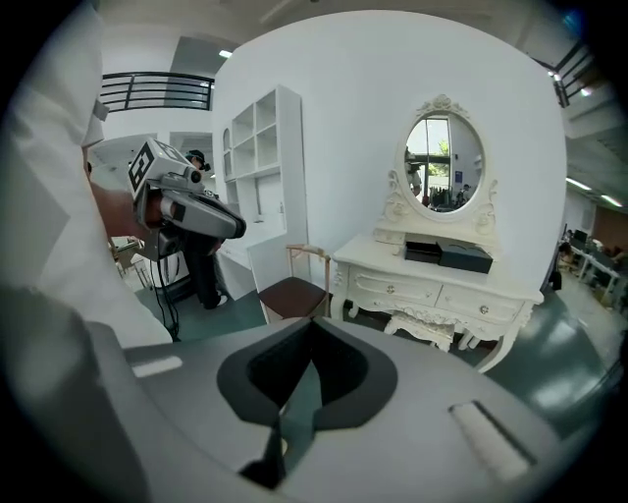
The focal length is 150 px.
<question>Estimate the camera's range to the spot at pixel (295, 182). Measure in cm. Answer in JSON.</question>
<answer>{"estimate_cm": 113.8}</answer>
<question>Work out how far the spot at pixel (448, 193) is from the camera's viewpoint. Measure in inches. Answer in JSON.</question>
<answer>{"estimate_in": 25.9}</answer>
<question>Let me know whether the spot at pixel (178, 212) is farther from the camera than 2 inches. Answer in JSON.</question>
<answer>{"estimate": true}</answer>
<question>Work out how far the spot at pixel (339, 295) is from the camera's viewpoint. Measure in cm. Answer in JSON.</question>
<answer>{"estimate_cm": 77.8}</answer>
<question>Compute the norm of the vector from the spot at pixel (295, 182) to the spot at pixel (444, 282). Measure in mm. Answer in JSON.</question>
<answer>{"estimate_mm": 1153}</answer>
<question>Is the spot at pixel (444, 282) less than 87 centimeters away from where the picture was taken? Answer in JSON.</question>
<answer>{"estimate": true}</answer>
